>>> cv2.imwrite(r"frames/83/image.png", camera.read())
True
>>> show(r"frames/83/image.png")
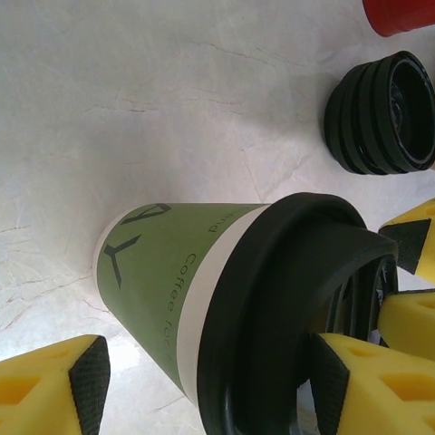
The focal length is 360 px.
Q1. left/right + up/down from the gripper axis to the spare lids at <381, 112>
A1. 122 millimetres right, 31 millimetres up.

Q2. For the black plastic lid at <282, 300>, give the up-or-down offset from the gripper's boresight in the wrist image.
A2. 16 millimetres up.

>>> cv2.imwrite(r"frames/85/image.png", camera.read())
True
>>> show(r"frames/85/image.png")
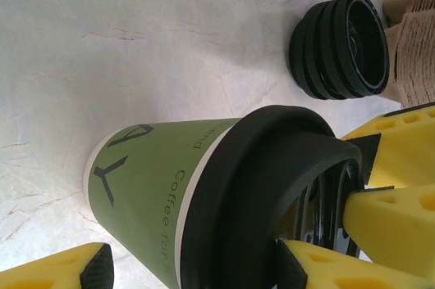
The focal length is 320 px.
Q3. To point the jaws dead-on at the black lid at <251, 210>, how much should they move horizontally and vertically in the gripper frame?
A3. 16 millimetres right, 17 millimetres up.

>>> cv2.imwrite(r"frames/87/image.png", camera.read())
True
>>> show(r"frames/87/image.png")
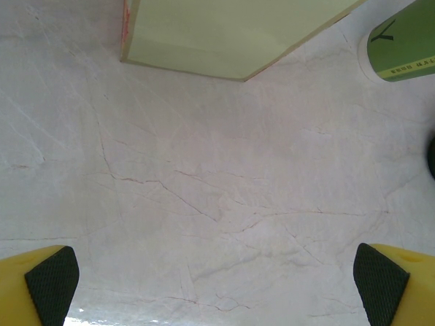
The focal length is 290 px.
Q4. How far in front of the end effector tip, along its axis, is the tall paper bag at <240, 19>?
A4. About 105 millimetres.

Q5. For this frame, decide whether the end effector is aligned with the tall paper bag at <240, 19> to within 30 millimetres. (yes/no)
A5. No.

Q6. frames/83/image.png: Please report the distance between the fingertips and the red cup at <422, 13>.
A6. About 338 millimetres.

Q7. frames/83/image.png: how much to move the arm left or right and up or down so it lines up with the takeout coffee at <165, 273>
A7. 14 millimetres left, 4 millimetres up.

